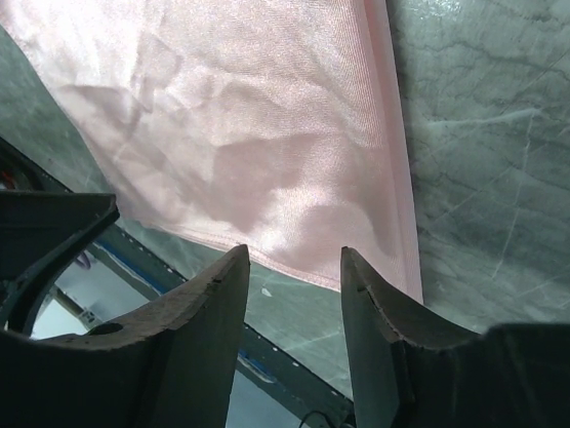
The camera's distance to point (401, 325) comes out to 77 mm.
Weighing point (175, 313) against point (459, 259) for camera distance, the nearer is point (175, 313).
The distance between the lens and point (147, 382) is 62 mm.
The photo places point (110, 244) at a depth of 442 mm.
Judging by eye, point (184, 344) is 79 mm from the camera.
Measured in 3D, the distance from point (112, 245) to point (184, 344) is 396 mm.
